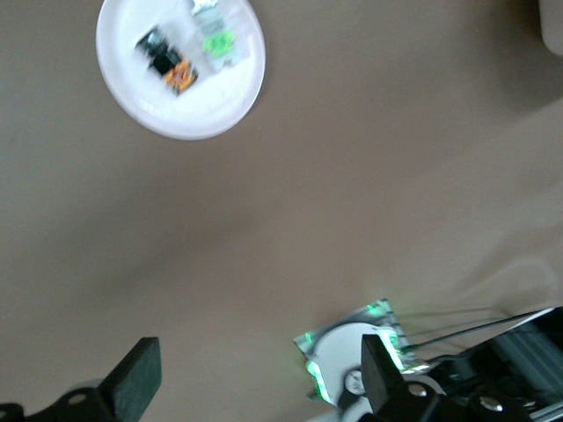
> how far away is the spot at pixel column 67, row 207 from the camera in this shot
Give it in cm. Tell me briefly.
Measured from the camera, the spot at pixel column 67, row 207 is 46.4 cm away.
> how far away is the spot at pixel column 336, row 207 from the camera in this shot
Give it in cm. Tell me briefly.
Measured from the camera, the spot at pixel column 336, row 207 is 52.7 cm away.
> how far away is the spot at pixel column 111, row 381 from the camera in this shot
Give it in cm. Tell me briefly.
Measured from the camera, the spot at pixel column 111, row 381 is 11.5 cm away.
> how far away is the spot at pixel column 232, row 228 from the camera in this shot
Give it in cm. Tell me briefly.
Measured from the camera, the spot at pixel column 232, row 228 is 51.6 cm away.
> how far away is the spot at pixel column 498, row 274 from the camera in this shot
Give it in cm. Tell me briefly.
Measured from the camera, the spot at pixel column 498, row 274 is 64.9 cm away.
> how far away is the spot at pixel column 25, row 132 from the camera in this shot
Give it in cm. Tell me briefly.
Measured from the camera, the spot at pixel column 25, row 132 is 41.3 cm away.
